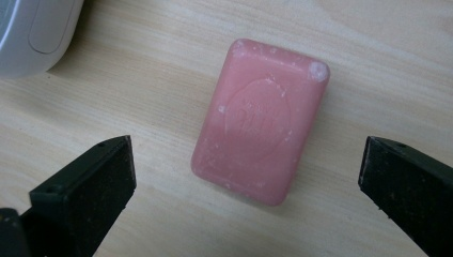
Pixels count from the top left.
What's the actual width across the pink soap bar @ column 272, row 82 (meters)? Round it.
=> 0.05 m
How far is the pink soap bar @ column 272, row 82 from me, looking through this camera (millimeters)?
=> 114 mm
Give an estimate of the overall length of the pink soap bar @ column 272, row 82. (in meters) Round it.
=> 0.07 m
